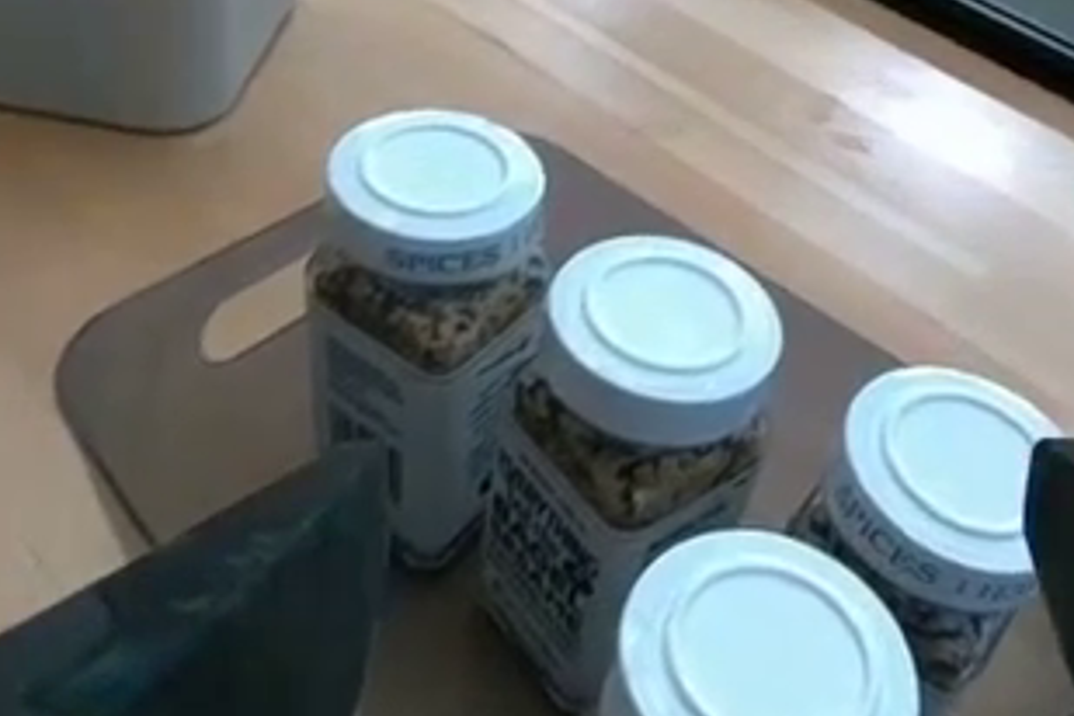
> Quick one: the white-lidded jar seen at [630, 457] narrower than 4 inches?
Yes
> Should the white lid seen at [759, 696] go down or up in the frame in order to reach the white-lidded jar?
Up
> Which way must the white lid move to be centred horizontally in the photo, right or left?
Left
